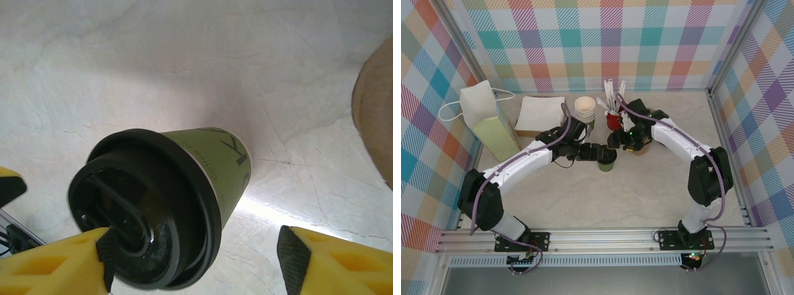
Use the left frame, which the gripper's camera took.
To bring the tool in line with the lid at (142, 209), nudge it left.
